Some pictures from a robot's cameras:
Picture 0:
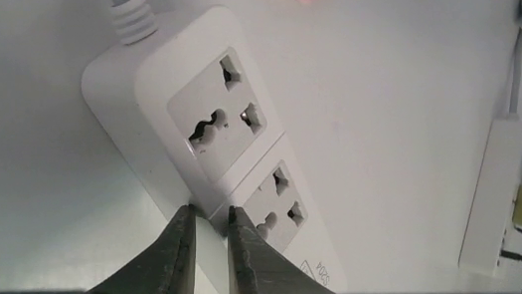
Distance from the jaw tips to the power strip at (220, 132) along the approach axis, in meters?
0.015
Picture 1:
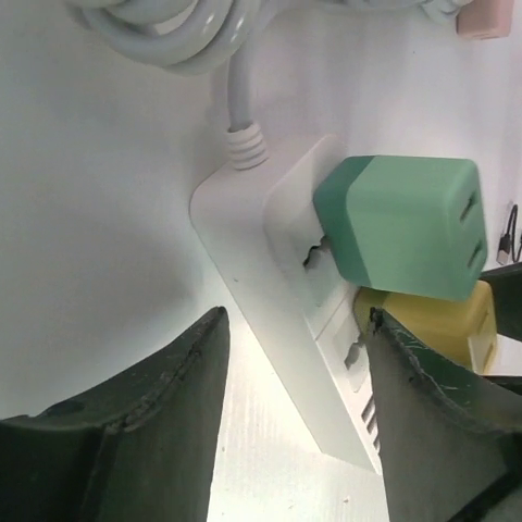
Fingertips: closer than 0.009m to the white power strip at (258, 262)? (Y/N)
N
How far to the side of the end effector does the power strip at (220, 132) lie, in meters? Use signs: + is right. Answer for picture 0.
+0.003
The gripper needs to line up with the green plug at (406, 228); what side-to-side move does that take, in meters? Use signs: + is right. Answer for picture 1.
+0.031
